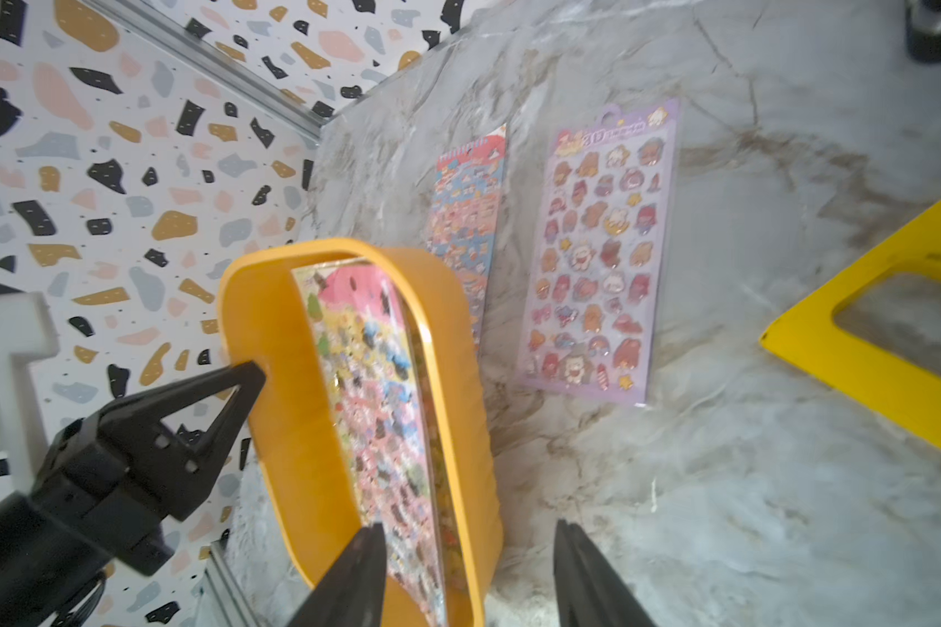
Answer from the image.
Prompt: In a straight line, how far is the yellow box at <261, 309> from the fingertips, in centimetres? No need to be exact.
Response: 21 cm

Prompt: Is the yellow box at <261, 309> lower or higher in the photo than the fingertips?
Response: higher

